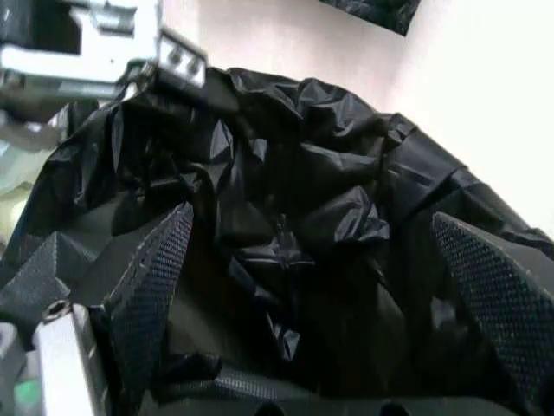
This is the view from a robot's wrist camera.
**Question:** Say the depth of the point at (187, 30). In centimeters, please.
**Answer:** 45.7cm

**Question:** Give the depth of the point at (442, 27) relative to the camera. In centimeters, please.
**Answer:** 37.7cm

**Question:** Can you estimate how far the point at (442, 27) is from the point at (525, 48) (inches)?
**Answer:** 4.2in

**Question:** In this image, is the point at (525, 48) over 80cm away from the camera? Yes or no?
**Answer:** no

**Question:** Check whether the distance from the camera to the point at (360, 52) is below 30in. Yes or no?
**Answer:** yes

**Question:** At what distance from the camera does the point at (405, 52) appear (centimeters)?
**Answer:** 40.0cm

